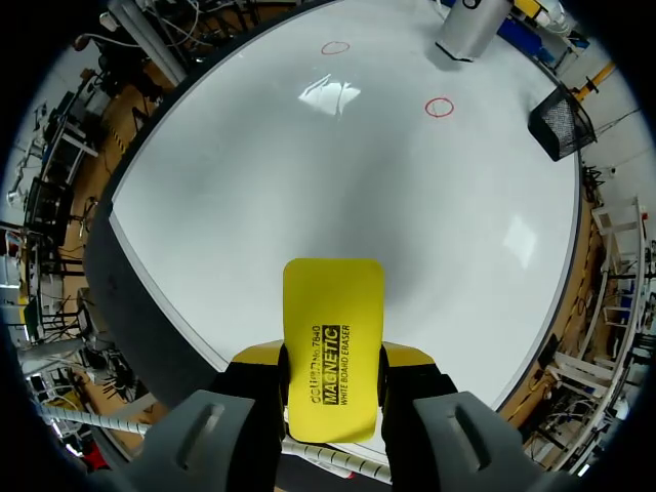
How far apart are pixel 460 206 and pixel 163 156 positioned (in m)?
0.339

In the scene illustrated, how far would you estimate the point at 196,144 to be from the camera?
18.7 cm

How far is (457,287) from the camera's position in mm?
164

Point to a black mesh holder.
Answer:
(561, 121)

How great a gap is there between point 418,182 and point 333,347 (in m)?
0.154

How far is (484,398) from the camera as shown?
0.151 metres

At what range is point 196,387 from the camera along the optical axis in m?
0.164

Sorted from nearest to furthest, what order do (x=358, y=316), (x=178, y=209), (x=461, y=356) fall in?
1. (x=358, y=316)
2. (x=461, y=356)
3. (x=178, y=209)

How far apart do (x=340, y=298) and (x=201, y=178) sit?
0.190 meters

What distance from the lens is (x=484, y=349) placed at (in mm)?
157

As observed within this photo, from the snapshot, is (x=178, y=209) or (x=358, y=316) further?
(x=178, y=209)

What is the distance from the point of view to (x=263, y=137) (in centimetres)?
18.3

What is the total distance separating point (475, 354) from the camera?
0.157 m

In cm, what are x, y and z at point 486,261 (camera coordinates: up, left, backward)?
(-1.0, -14.3, -16.5)

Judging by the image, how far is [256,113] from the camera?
18.7 cm

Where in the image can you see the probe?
(469,32)

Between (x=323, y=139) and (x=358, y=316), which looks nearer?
(x=358, y=316)

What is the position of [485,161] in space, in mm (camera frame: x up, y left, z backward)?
(95, -162, -174)

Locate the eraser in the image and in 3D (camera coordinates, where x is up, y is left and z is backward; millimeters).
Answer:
(331,350), at (-42, 1, -85)

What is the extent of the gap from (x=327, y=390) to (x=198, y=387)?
0.610 feet
